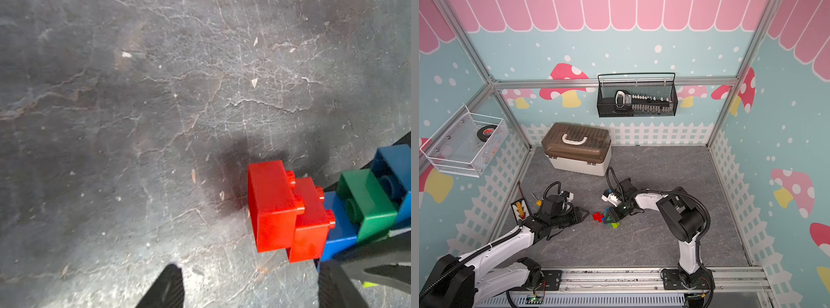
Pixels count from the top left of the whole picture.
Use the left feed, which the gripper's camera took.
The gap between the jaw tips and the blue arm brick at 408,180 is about 11.0 centimetres.
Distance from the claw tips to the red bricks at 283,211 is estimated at 4.7 centimetres.
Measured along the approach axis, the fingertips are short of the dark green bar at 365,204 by 6.1 centimetres.
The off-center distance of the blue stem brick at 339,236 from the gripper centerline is 5.1 centimetres to the right.
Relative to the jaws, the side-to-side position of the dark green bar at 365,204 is 6.6 centimetres to the right.
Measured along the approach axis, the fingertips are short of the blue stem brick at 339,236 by 5.3 centimetres.
